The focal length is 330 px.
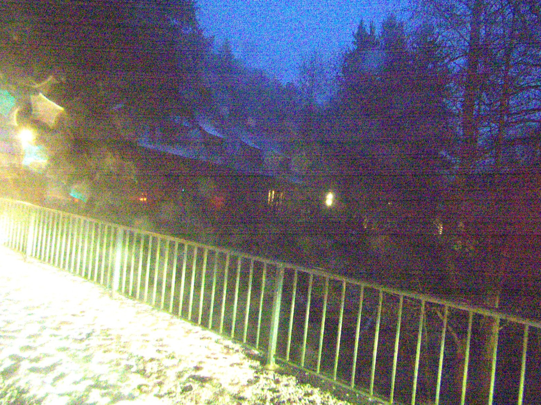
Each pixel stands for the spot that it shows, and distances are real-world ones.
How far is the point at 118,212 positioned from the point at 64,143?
4.03 m

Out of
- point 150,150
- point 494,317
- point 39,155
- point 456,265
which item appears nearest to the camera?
point 494,317

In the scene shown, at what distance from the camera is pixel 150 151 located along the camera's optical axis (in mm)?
19988

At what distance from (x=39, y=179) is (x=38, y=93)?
6057 millimetres

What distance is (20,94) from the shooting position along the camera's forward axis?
10.6m

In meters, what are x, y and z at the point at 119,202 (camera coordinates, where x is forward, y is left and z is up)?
(12.10, 5.54, 0.01)

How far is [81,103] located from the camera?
12261 millimetres

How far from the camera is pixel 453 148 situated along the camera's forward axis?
793cm

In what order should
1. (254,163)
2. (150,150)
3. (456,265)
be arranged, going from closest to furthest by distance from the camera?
(456,265) < (254,163) < (150,150)

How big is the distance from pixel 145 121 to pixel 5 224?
253 inches

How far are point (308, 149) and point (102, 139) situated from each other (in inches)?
612

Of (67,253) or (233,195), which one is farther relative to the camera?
(233,195)

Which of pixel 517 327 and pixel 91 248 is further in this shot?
pixel 517 327

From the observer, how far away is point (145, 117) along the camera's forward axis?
36.9ft

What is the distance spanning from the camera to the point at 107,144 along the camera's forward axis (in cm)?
976

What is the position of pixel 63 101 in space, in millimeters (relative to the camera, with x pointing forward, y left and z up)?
(13360, 8377, 3945)

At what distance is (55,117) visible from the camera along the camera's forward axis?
34.2 feet

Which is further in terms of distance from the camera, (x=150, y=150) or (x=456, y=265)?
(x=150, y=150)

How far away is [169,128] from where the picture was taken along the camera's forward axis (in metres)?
14.5

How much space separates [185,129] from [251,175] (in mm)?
8374

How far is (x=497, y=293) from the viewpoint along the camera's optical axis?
8.56m

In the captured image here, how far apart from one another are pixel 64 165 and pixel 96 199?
234 cm

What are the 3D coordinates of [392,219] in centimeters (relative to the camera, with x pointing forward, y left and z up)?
(911, -329, -44)
